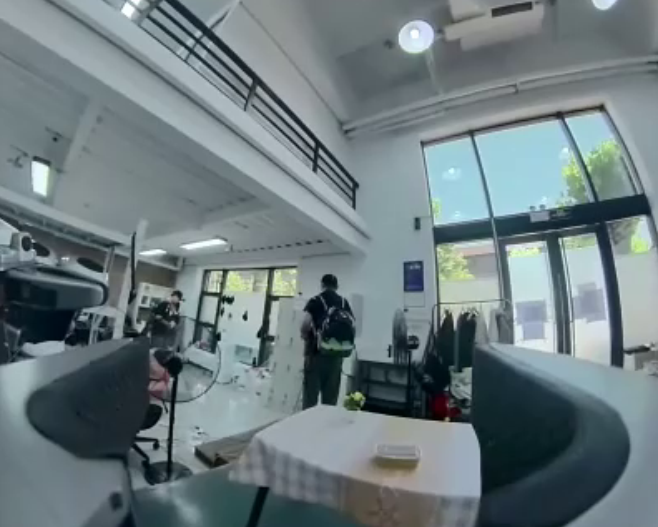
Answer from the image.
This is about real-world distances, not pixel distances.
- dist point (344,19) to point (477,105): 282 cm
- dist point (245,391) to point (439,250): 426 cm
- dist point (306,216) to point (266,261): 292 cm
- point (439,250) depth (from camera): 407 cm
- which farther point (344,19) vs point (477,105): Point (477,105)
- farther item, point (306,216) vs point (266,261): Point (266,261)
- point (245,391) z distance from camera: 435 cm
